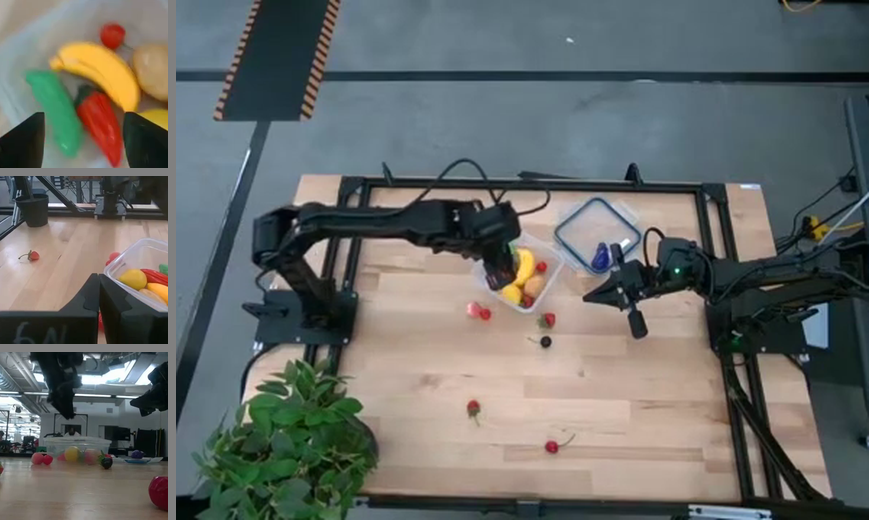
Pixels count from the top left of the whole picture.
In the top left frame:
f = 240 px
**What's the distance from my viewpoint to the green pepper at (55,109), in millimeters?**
It's roughly 222 mm from the lens.

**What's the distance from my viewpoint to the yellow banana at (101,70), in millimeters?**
It's roughly 216 mm from the lens.

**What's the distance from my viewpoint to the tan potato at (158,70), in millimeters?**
It's roughly 206 mm from the lens.

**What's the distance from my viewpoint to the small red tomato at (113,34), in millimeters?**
It's roughly 232 mm from the lens.

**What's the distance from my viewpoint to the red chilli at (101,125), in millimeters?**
It's roughly 216 mm from the lens.

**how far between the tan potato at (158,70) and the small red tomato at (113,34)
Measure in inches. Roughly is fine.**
They're about 2 in apart.

